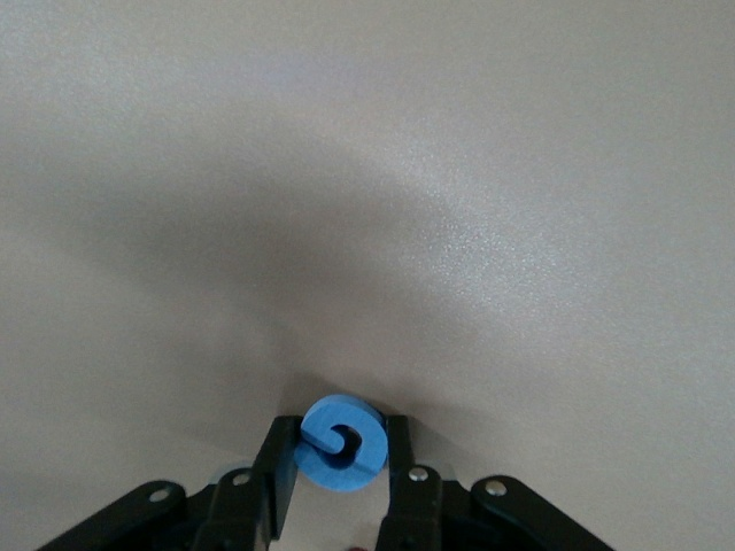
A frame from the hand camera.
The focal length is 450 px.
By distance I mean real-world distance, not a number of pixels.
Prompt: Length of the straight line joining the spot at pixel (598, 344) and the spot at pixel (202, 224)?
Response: about 5.5 inches

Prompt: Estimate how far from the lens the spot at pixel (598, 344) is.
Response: about 5.9 inches

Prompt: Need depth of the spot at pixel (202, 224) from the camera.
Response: about 5.6 inches

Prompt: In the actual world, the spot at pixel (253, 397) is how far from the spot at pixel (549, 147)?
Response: about 5.1 inches

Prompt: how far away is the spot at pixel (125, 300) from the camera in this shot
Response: about 5.7 inches

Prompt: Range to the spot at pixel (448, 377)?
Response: about 6.0 inches

